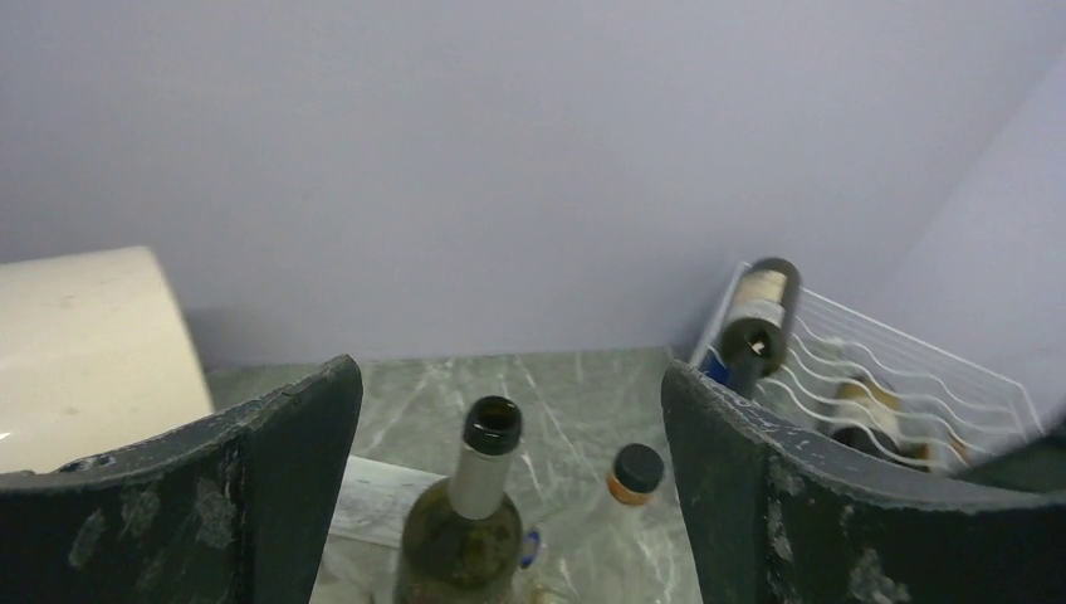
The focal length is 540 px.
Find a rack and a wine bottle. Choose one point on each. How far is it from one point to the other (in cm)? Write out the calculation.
Rack: pixel (964, 414), depth ~ 67.7 cm
Wine bottle: pixel (757, 326), depth ~ 59.1 cm
Difference across the image ~ 32.2 cm
Depth difference = 67.7 - 59.1 = 8.6 cm
Straight-line distance = sqrt(difference across the image**2 + depth difference**2) = sqrt(32.2**2 + 8.6**2) = 33.3 cm
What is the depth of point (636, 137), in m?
0.58
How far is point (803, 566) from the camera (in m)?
0.07
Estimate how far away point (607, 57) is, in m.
0.52
